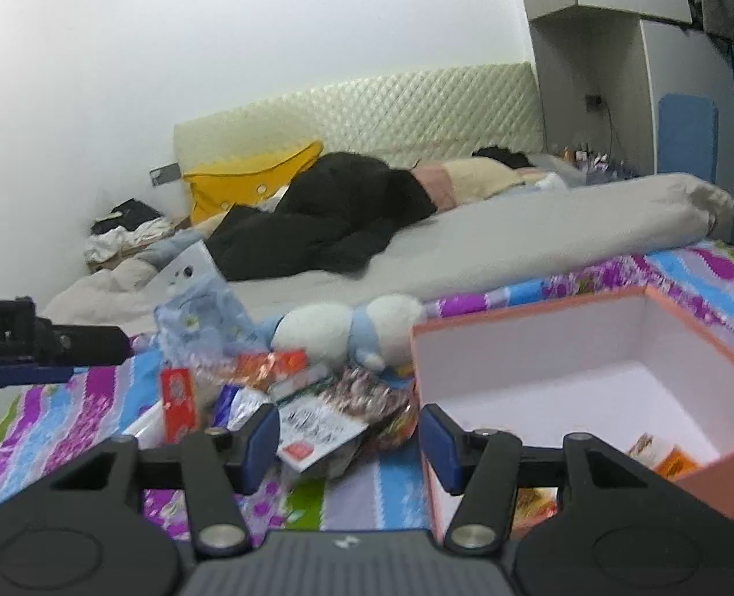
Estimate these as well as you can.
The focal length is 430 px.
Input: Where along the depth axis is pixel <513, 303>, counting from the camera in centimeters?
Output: 68.5 centimeters
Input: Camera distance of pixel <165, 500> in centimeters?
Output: 43.7 centimeters
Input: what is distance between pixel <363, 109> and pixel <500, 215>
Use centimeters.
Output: 118.5 centimeters
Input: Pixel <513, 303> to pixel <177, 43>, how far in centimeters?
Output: 208.5 centimeters
